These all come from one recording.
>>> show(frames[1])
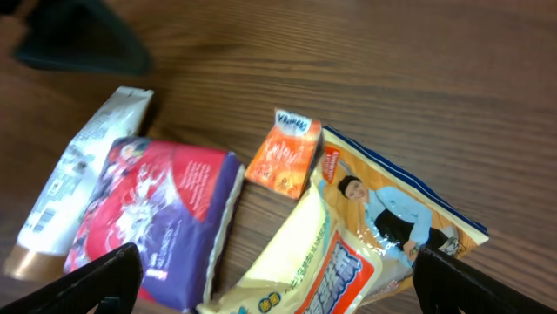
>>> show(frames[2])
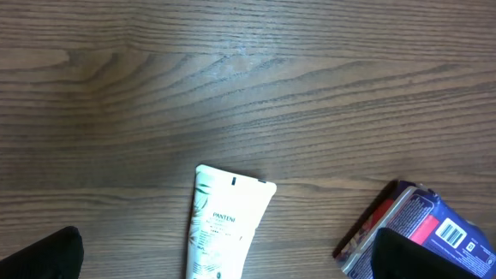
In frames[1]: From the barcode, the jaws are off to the right as seen in the photo.
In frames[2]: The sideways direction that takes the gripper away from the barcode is left.
